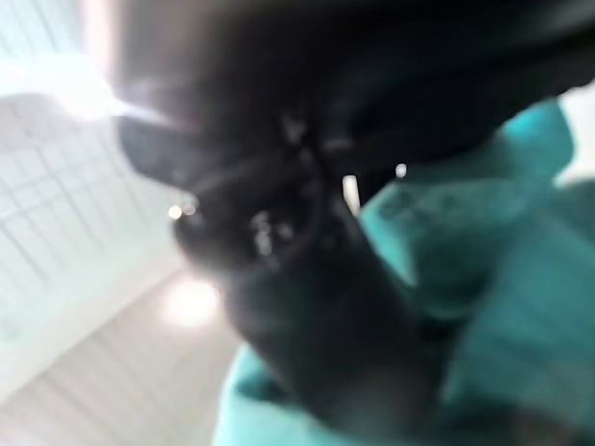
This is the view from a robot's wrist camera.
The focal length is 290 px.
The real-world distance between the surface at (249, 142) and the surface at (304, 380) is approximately 5.2 cm.
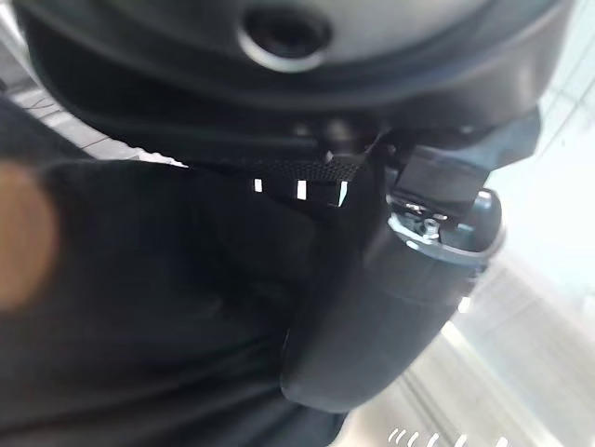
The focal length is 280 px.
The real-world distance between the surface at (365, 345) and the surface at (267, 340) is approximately 3.7 cm.
